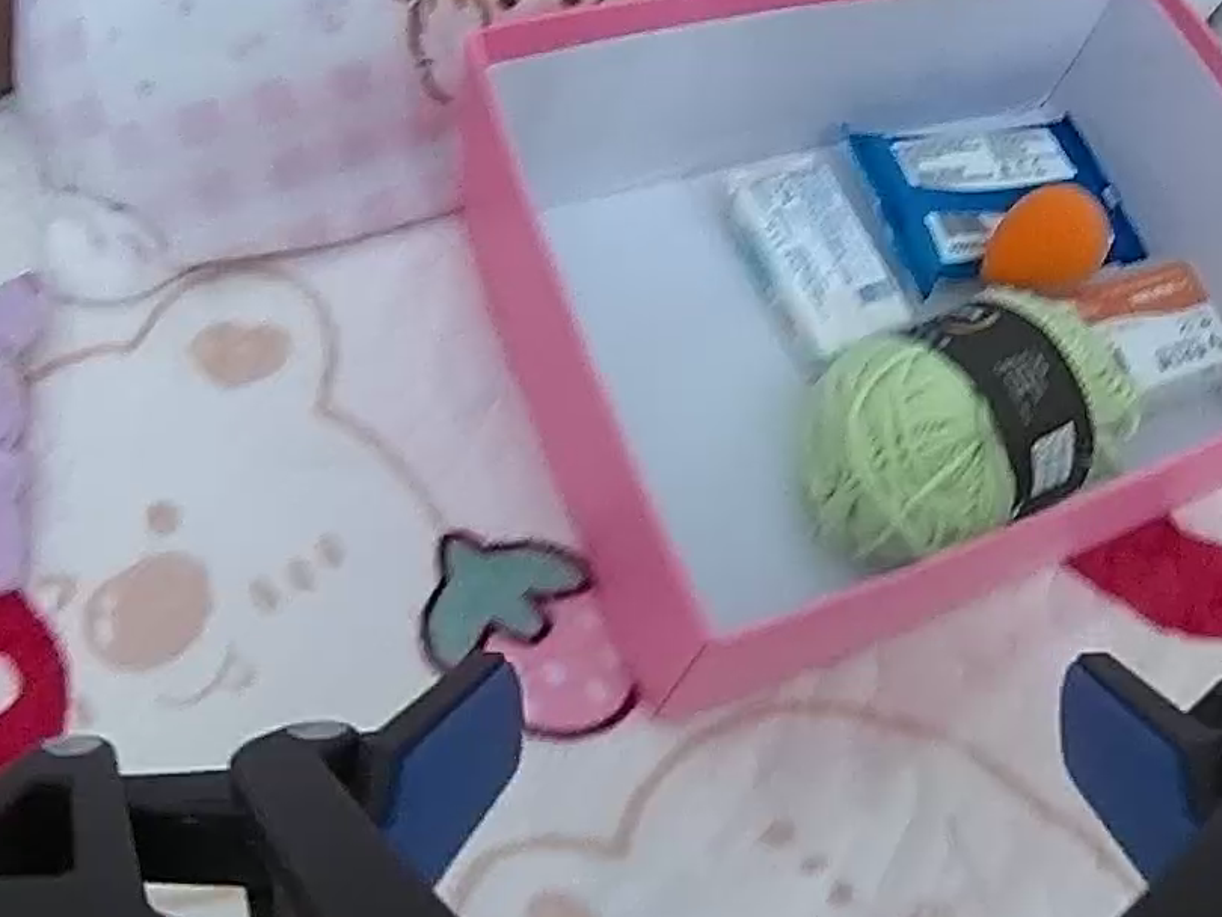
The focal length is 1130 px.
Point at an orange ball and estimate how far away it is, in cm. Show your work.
Position in the image: (1050, 239)
Opposite edges: (997, 225), (1108, 249)
Span in the image = sqrt((1108 - 997)^2 + (249 - 225)^2) = 114 px
True span ≈ 4.5 cm
Depth = focal length * true span / span in the image = 1130 * 4.5 / 114 = 44.6 cm
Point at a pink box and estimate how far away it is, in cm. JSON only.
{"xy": [605, 122], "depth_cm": 39.8}
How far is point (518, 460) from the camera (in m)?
0.386
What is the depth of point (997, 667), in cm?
39.1
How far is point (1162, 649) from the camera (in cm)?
40.9
